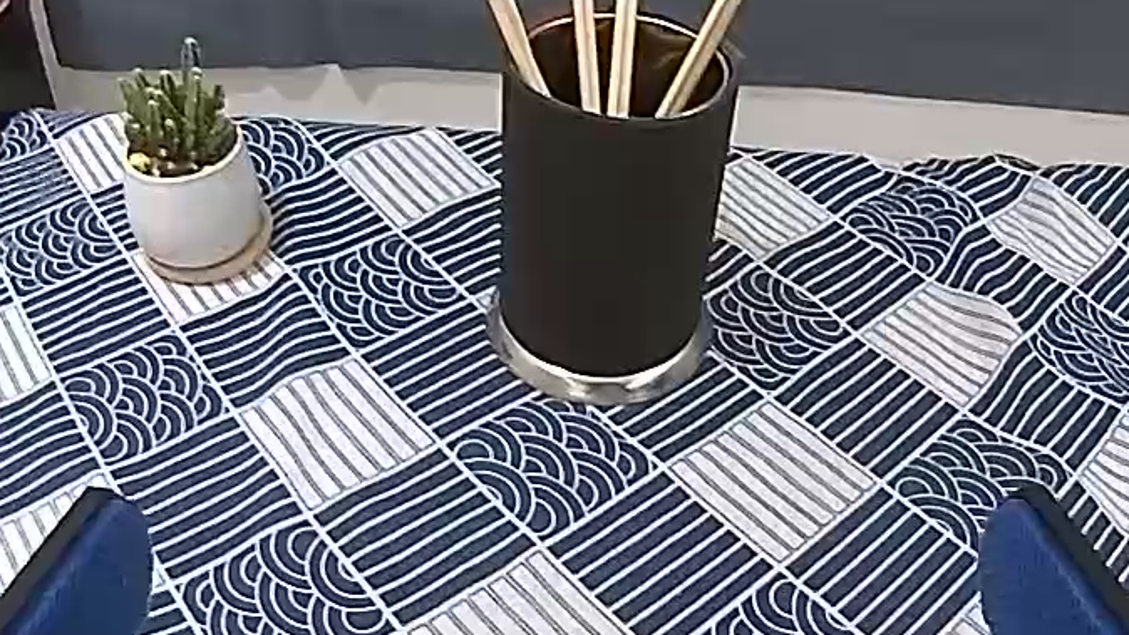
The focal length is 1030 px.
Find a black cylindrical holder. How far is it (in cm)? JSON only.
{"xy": [617, 216], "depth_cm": 44.1}
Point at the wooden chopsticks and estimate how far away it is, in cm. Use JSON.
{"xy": [625, 46], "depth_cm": 48.5}
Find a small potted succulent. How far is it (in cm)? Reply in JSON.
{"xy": [190, 166], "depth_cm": 52.9}
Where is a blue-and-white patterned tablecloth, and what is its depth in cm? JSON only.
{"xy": [613, 627], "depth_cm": 39.9}
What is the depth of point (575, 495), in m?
0.455
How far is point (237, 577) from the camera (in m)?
0.408
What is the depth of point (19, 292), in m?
0.537
